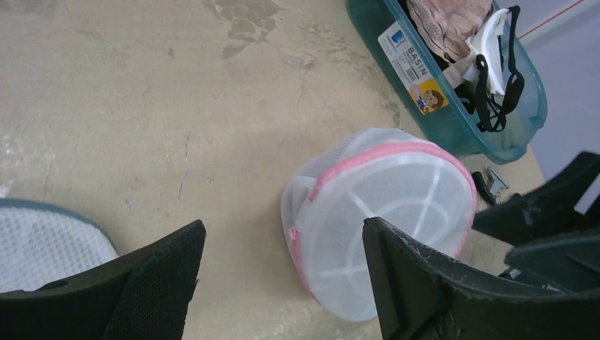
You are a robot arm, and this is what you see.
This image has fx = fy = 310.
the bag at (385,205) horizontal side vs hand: Right
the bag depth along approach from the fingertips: 4.6cm
